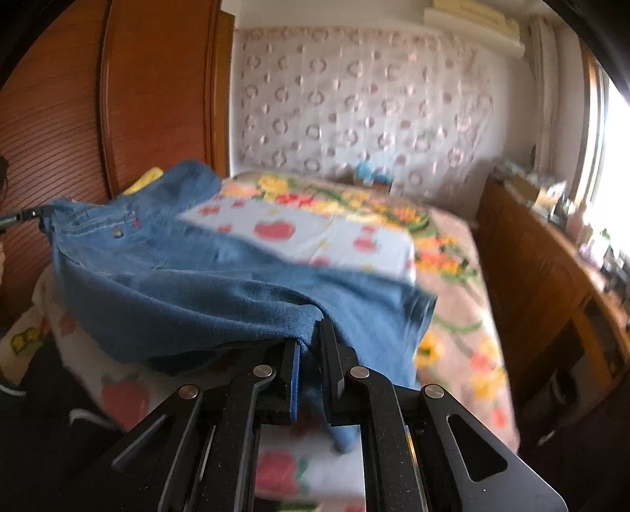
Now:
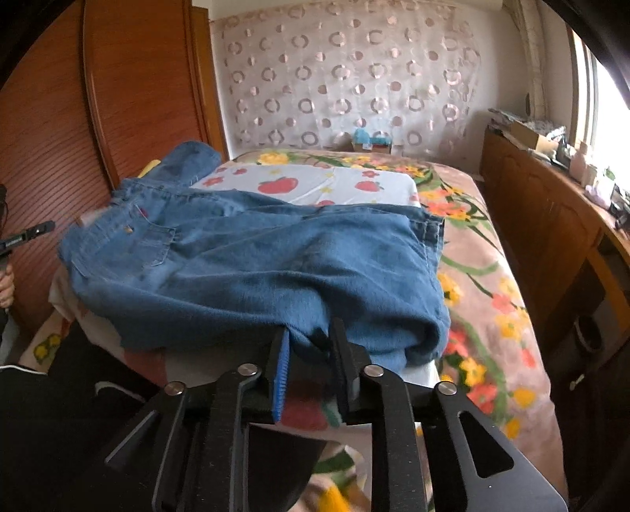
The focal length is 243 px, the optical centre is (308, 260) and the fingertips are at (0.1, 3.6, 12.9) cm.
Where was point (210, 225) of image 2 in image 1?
[203, 266]
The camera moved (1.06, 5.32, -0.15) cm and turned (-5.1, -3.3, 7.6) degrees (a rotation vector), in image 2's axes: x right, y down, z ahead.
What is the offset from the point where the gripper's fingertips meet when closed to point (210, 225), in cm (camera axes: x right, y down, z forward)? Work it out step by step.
Match in image 1: (203, 266)
Lens distortion: too large to triangulate
Estimated depth ≈ 29.6 cm
Right of the camera ≈ -12.7 cm
Down from the camera ≈ -4.7 cm
Offset = (right, down, depth) - fingertips = (-12.7, -4.7, 29.6) - (0.1, 3.6, 12.9) = (-12.8, -8.3, 16.7) cm
Between the fingers? no
